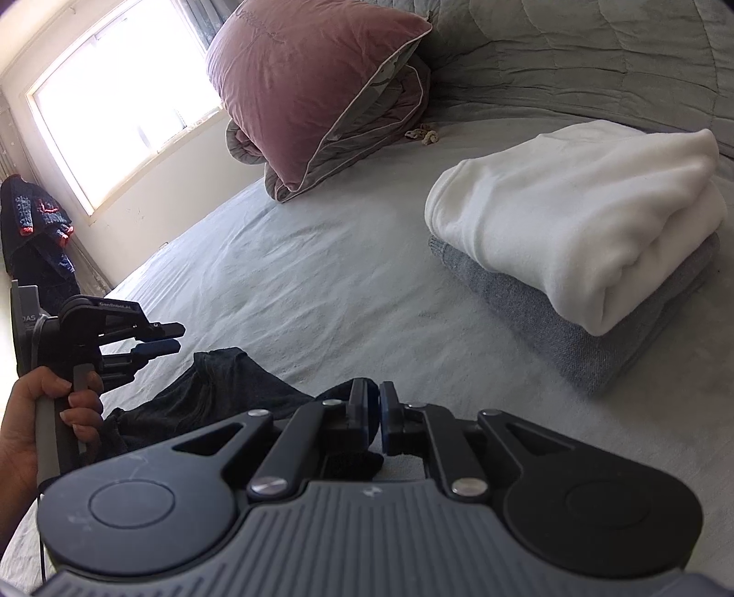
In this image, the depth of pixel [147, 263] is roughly 121.7 centimetres.
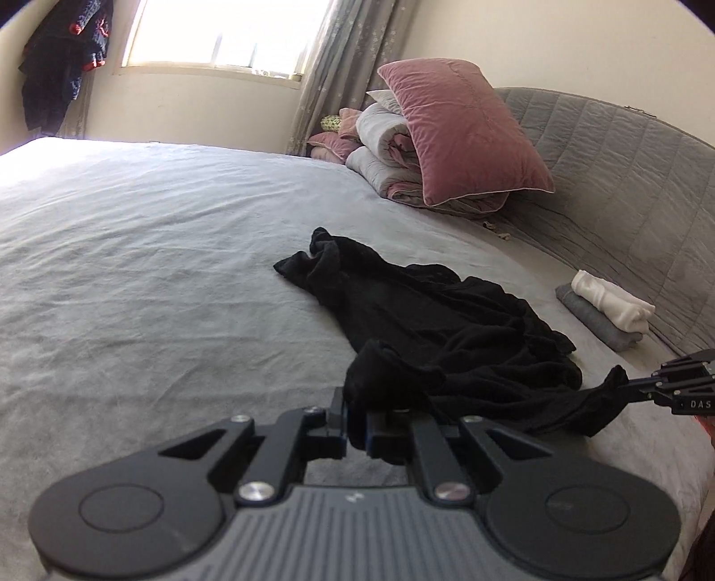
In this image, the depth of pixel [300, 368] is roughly 25.3 centimetres.
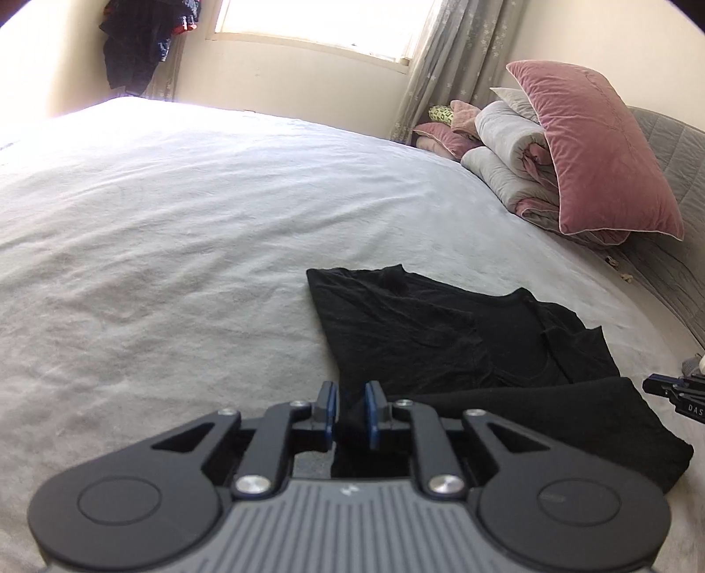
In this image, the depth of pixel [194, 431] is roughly 8.1 centimetres.
